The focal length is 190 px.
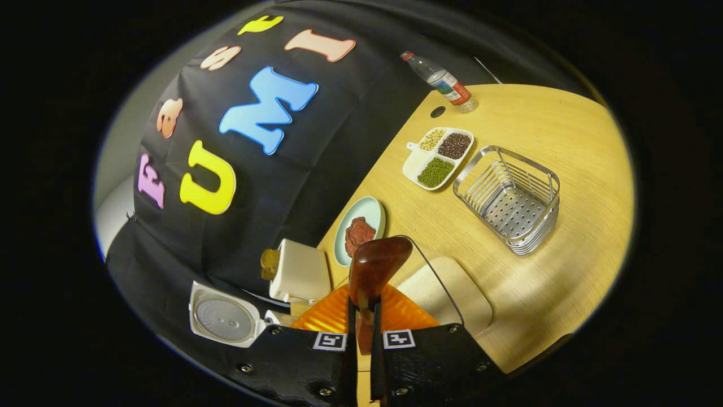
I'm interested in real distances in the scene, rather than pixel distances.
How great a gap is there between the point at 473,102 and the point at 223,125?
86.2cm

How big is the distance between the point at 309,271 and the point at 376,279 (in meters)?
0.45

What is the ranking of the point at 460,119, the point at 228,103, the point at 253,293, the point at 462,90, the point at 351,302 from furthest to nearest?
1. the point at 253,293
2. the point at 228,103
3. the point at 460,119
4. the point at 462,90
5. the point at 351,302

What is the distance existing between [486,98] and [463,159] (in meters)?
0.22

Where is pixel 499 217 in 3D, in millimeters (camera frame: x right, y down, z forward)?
(193, 18, 204)

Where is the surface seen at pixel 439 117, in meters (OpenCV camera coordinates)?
(0.220, -0.290, 0.431)

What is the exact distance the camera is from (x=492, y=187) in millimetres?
232

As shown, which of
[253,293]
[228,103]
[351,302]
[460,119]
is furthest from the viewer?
[253,293]

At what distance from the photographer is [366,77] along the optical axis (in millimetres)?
527

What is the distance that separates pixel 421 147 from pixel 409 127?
7.11 inches

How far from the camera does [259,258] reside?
0.79m

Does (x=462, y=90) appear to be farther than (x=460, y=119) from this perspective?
No

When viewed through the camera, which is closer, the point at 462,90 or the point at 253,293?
the point at 462,90

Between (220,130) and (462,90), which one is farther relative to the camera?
(220,130)

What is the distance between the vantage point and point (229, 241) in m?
0.72

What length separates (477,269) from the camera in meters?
0.20

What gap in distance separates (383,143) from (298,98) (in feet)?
1.29

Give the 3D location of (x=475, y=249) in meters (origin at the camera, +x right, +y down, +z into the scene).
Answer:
(0.164, 0.070, 0.222)

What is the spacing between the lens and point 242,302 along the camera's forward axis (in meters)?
0.39

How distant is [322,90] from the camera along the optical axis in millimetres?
534

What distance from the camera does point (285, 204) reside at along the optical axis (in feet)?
2.38

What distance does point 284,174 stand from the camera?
0.67 metres

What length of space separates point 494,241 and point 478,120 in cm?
30.2
